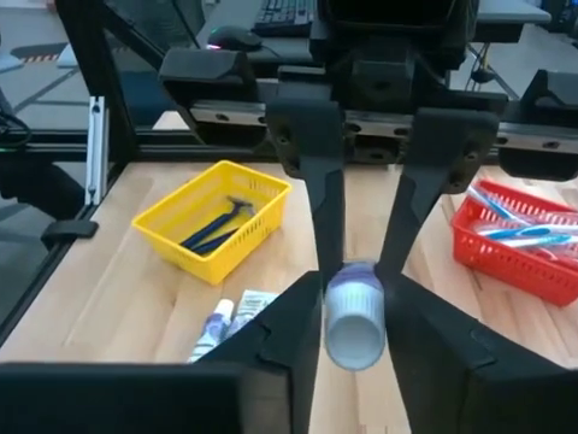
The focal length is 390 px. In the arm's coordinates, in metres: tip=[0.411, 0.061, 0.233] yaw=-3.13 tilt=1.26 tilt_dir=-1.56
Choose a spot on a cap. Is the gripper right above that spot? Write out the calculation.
Cap: at (354, 338)
Where the gripper would land: (360, 285)
Gap right in the picture: about -0.003 m
Gap up in the picture: about -0.016 m
Picture right, in the arm's axes = (cos(yaw), sin(yaw)) = (cos(-3.13), sin(-3.13)) = (-1.000, -0.012)
Picture up, in the arm's axes = (-sin(yaw), cos(yaw)) = (0.012, -1.000)
Move = gap right * picture right + gap up * picture up = -0.003 * (-1.000, -0.012) + (-0.016) * (0.012, -1.000) = (0.003, 0.016) m
Goal = tip + move = (0.411, 0.061) + (0.003, 0.016) = (0.414, 0.077) m
Distance to move = sqrt(0.003^2 + 0.016^2) = 0.016 m
Lined up (within 0.02 m)? 0.016 < 0.02, so yes
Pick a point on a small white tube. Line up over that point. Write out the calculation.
Small white tube: at (218, 321)
Where the gripper would land: (360, 285)
Gap right in the picture: about -0.107 m
Gap up in the picture: about 0.153 m (measured parallel to the ground, though from here the point appears below the landing spot)
Picture right, in the arm's axes = (cos(yaw), sin(yaw)) = (cos(-3.13), sin(-3.13)) = (-1.000, -0.012)
Picture up, in the arm's axes = (-sin(yaw), cos(yaw)) = (0.012, -1.000)
Move = gap right * picture right + gap up * picture up = -0.107 * (-1.000, -0.012) + 0.153 * (0.012, -1.000) = (0.109, -0.152) m
Goal = tip + move = (0.411, 0.061) + (0.109, -0.152) = (0.520, -0.091) m
Distance to move = sqrt(0.109^2 + (-0.152)^2) = 0.187 m
Lined up to begin with (within 0.02 m)? 0.187 >= 0.02, so no
